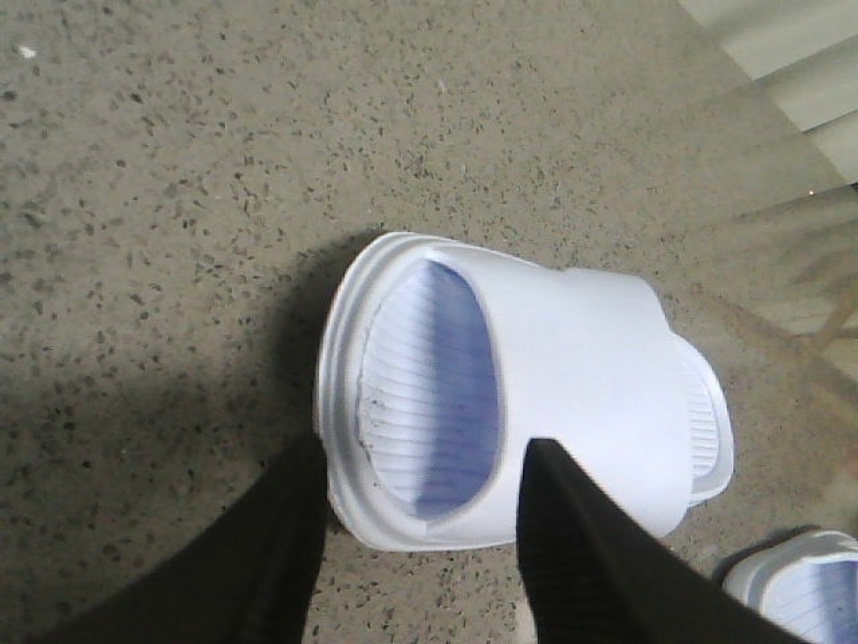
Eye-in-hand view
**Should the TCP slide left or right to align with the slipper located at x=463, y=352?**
Right, that's it.

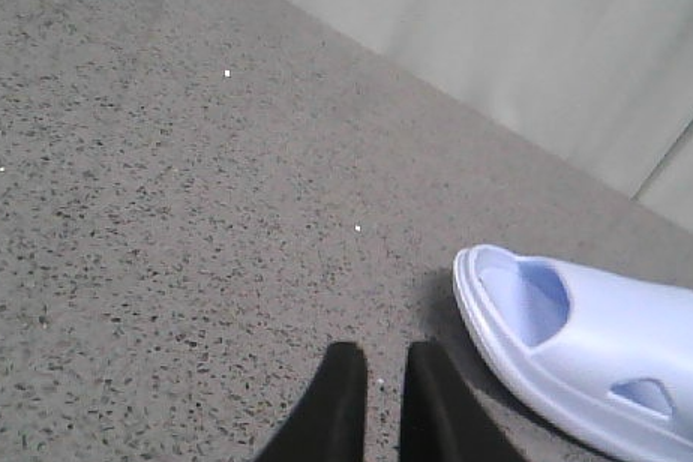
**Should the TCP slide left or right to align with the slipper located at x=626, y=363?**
Right, that's it.

